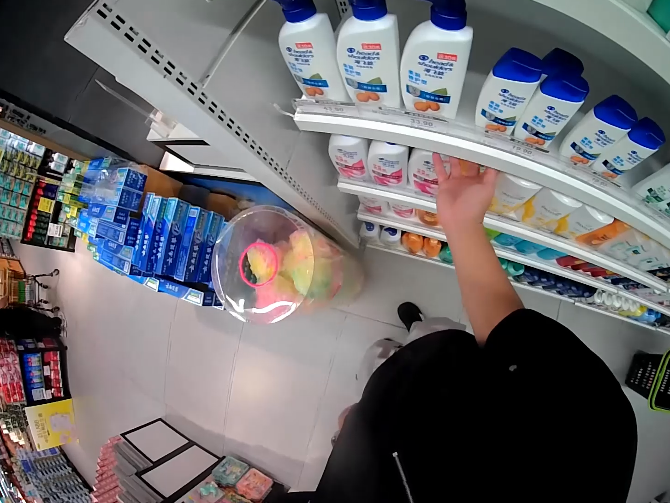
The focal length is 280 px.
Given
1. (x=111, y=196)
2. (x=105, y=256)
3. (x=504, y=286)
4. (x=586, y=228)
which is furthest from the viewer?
(x=105, y=256)

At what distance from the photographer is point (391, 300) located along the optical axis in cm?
137.9

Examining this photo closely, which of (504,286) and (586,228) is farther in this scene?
(586,228)

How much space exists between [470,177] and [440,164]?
5.8 centimetres

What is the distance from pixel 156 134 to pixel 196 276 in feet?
1.394

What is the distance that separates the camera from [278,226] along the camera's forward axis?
1.121 meters

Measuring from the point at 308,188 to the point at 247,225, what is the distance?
340 millimetres

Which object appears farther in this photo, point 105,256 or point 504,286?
point 105,256

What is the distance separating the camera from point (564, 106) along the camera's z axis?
21.3cm

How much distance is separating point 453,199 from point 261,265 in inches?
24.34

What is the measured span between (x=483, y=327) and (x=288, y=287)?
22.52 inches

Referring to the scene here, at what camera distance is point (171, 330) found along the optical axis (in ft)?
5.422

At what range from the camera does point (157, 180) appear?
73.6cm

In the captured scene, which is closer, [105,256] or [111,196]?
[111,196]

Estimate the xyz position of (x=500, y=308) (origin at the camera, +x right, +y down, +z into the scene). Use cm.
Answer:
(24.5, 8.3, 36.3)

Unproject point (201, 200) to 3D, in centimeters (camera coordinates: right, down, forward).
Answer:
(-49.9, -19.2, 96.6)

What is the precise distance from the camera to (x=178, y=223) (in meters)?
0.715

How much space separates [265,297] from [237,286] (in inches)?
6.63

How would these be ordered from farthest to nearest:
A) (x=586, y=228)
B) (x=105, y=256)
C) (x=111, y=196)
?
(x=105, y=256), (x=111, y=196), (x=586, y=228)

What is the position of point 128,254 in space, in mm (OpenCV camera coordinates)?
(-617, 1, 683)

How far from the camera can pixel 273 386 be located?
1.446 meters

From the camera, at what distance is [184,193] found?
2.922ft

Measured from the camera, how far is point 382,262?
139.2cm
